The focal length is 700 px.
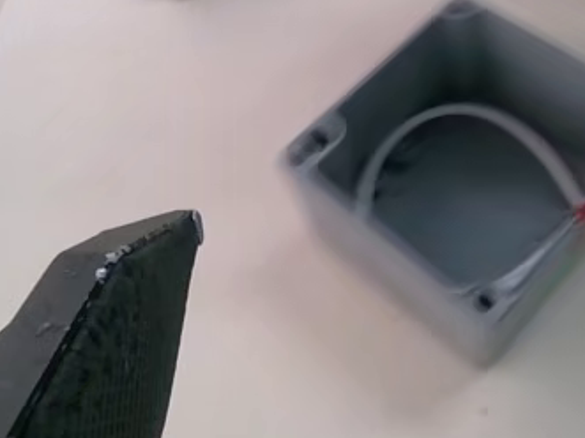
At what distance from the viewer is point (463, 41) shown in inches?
8.18

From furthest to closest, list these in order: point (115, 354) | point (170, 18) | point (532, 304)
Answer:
point (170, 18) > point (532, 304) > point (115, 354)

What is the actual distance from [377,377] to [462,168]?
0.07 meters

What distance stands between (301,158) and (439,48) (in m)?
0.06

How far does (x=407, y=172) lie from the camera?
0.22 m

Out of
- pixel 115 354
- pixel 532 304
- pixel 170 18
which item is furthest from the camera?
pixel 170 18

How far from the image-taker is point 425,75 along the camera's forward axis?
8.37 inches

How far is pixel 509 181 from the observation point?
8.28 inches

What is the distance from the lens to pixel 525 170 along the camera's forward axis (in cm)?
21.1

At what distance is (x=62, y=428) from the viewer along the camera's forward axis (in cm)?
6.5

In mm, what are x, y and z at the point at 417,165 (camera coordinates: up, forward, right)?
(17, 220, 40)

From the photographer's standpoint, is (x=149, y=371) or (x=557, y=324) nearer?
(x=149, y=371)

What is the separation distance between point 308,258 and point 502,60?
3.31 inches

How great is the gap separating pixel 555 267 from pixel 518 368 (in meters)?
0.03

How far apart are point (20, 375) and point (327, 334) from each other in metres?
0.14

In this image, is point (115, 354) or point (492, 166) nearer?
point (115, 354)

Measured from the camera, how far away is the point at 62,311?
7.0cm

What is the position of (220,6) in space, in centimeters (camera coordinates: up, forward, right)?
(8.3, 27.0, -2.8)

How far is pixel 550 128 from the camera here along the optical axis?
20.5 centimetres

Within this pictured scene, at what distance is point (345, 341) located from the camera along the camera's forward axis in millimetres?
195

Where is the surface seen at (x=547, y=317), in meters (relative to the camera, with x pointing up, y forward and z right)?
(-0.027, 0.185, 0.069)

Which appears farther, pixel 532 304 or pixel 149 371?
pixel 532 304
